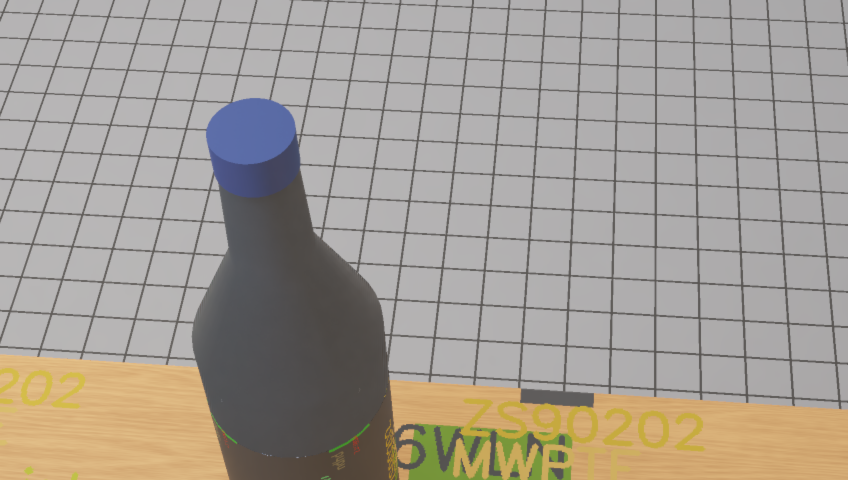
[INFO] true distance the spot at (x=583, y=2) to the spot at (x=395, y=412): 4 ft.
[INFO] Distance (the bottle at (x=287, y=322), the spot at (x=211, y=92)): 5 ft.
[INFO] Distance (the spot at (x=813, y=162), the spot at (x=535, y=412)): 4 ft.
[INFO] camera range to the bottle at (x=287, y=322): 2 ft.
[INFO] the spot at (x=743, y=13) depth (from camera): 7 ft.
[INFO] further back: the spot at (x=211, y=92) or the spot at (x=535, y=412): The spot at (x=211, y=92).
